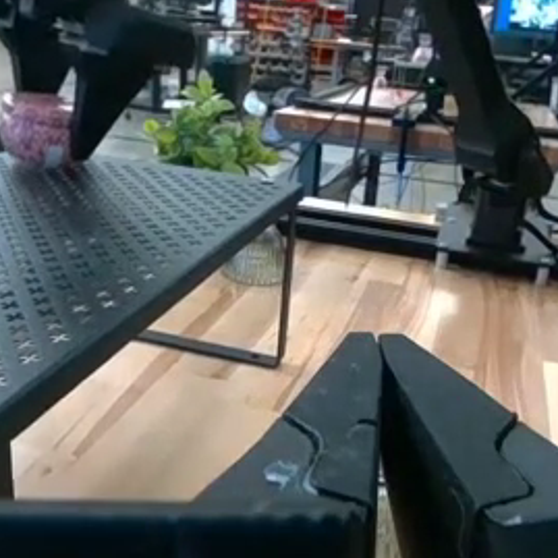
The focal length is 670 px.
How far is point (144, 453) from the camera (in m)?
0.39
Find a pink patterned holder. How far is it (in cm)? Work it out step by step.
Location: (36, 113)
Opposite edges: (36, 94), (36, 164)
Size in pixels = 164 - 94 = 70 px
True size ≈ 4.5 cm
Distance = focal length * true size / size in pixels = 670 * 4.5 / 70 = 43.1 cm
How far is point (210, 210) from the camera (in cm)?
39.4
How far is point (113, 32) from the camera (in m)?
0.39
